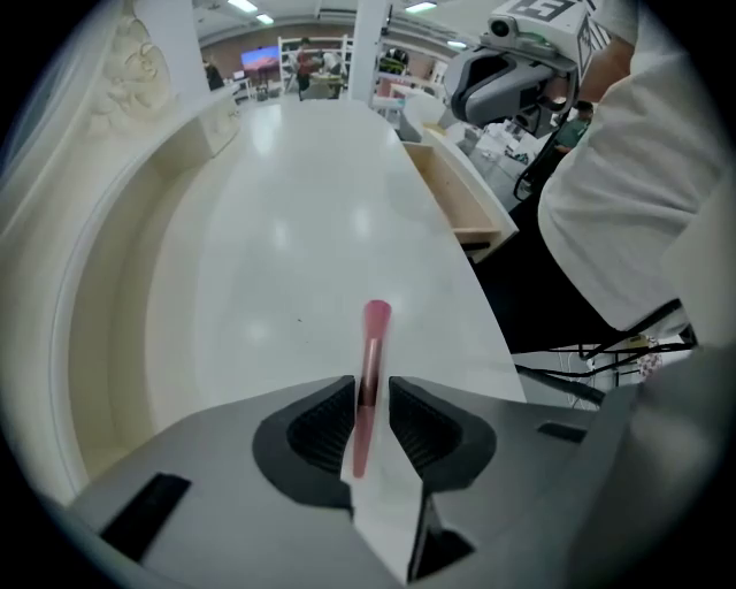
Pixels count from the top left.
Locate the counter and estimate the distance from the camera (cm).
x=288, y=231, 14.5 cm
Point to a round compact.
No round compact in view, so I can't say.
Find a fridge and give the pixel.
I can't answer that: there isn't a fridge in the photo.
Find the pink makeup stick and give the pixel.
x=373, y=341
